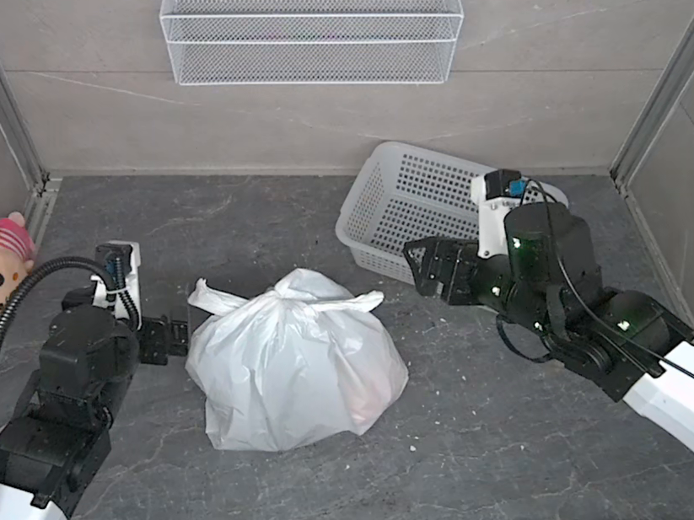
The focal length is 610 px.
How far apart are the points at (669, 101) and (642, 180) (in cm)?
20.1
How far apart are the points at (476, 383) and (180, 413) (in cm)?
45.5
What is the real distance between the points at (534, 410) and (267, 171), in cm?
66.3
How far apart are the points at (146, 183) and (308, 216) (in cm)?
33.3
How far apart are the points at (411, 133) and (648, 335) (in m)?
0.765
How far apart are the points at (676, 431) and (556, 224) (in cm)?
18.6
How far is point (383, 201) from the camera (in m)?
1.171
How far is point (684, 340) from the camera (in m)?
0.494
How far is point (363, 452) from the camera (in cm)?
88.5
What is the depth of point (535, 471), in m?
0.868
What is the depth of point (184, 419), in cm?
91.6
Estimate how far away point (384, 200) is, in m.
1.171
